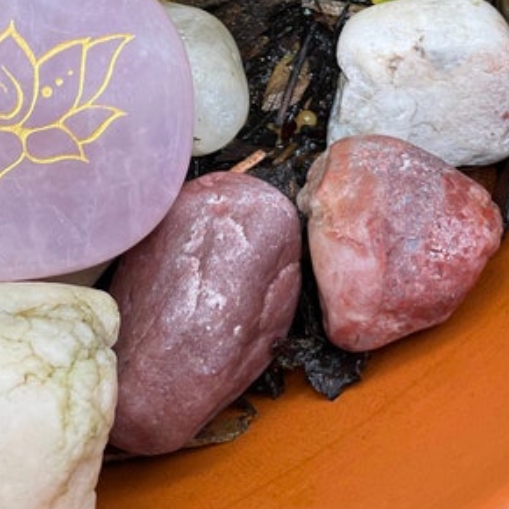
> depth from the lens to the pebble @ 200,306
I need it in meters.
0.212 m
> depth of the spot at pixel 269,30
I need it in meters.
0.236 m
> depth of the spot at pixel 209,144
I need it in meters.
0.228 m
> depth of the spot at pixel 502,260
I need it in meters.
0.217 m
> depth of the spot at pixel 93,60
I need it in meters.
0.217 m
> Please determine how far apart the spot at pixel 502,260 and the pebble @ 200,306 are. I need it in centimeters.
3.4 cm
